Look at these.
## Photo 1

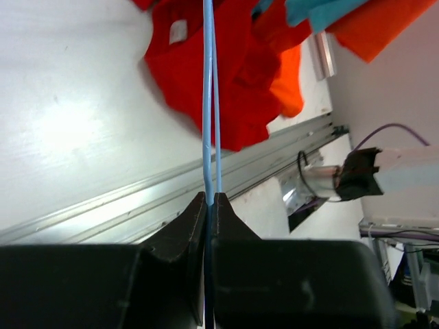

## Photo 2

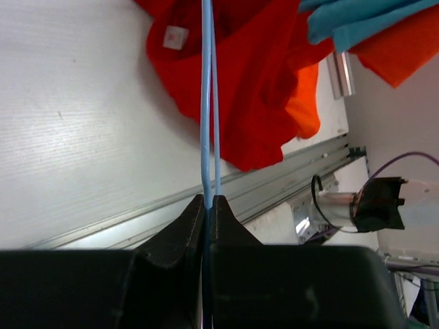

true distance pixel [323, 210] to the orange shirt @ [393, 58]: 29.4 centimeters
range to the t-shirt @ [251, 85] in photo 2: 35.3 centimeters
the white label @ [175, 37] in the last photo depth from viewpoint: 35.1 centimeters
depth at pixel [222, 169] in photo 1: 44.1 centimeters
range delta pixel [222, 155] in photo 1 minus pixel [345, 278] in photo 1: 41.2 centimeters
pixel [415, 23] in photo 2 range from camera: 34.0 centimeters
